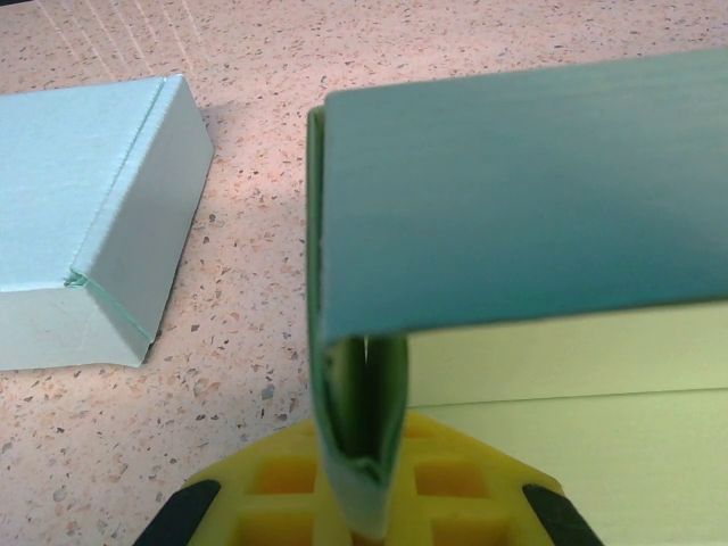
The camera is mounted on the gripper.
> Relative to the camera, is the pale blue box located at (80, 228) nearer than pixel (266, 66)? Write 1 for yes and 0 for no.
1
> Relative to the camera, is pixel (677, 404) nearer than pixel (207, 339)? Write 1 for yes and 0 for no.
1
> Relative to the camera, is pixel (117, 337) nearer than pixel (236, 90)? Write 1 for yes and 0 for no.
1
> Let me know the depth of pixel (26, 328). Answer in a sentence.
That's 135 millimeters.
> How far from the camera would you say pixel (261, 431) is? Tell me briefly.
134 millimeters.
